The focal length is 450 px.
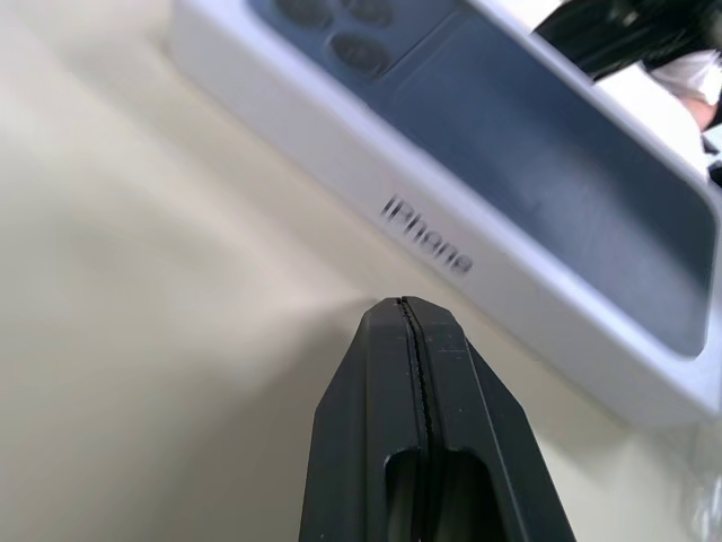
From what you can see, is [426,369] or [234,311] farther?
[234,311]

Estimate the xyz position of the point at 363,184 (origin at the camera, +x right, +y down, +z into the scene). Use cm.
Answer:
(0.1, -2.2, 10.6)

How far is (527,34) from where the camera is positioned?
14.5cm

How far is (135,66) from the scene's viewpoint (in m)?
0.107

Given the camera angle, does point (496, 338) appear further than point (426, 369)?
Yes

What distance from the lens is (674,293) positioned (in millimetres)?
110

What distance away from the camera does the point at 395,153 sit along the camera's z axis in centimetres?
9.7

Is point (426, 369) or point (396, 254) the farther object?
point (396, 254)

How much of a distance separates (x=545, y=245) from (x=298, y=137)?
0.206 feet

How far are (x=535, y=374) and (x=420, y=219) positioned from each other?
5.1 cm

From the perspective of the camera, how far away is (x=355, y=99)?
3.89 inches

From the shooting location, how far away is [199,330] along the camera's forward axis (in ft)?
0.286

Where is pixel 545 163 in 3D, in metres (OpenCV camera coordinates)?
(0.049, -0.030, 0.117)

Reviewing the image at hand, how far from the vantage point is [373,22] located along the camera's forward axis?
0.371 feet

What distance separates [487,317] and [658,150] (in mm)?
92

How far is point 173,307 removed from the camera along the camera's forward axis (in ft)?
0.286

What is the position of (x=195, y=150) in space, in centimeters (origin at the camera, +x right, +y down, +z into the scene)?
(-3.9, -2.9, 10.4)

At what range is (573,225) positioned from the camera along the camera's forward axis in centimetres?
10.9

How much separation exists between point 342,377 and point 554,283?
0.184ft

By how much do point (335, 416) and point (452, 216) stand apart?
0.176 ft

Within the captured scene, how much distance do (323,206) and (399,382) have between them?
59mm
